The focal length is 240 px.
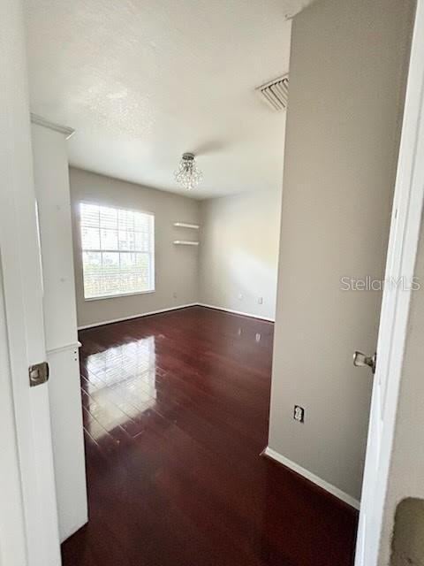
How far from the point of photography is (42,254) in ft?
2.96

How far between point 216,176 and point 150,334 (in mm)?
2797

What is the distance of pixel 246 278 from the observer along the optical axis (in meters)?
5.11

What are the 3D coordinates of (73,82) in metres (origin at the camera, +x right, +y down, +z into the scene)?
(-1.04, -1.50, 1.82)

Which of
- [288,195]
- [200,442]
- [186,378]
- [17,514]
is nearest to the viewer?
[17,514]

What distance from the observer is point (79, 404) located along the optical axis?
108 centimetres

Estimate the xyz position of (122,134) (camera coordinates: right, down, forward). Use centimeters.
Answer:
(-97, -160, 261)

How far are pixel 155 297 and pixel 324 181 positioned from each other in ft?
14.1

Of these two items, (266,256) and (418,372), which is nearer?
(418,372)

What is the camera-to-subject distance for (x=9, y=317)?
23.7 inches

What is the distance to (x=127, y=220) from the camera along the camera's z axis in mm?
4504

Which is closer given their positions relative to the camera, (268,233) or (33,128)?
(33,128)

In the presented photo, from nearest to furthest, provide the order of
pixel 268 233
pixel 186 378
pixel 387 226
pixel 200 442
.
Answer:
pixel 387 226
pixel 200 442
pixel 186 378
pixel 268 233

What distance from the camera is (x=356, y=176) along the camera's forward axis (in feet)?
3.75

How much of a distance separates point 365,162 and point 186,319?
4038 millimetres

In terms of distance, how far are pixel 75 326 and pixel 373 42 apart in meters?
1.78

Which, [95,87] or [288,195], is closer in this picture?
[288,195]

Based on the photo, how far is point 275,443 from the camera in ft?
5.12

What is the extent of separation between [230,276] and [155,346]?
2547mm

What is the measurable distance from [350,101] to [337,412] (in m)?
1.54

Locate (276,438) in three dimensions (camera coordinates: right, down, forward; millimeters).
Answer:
(417, 995, 1551)

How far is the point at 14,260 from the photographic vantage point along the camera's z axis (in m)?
0.61

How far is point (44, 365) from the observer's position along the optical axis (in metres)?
0.69
